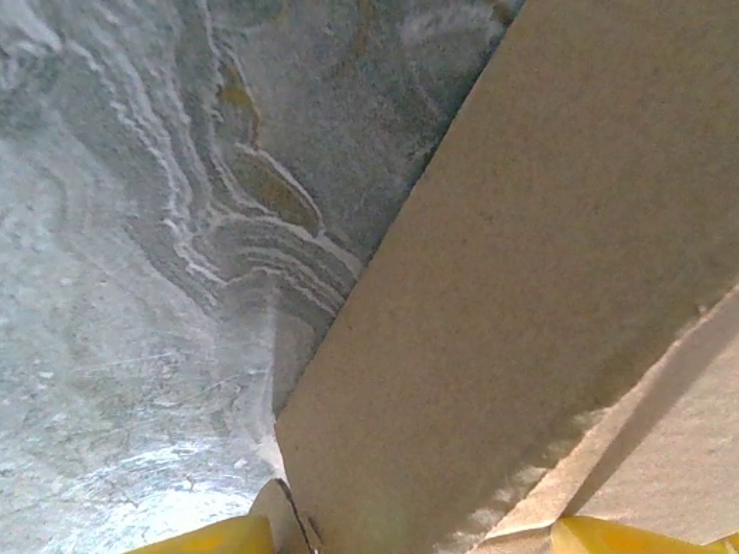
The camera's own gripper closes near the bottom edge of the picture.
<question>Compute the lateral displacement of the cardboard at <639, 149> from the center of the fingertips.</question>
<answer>22 mm right</answer>
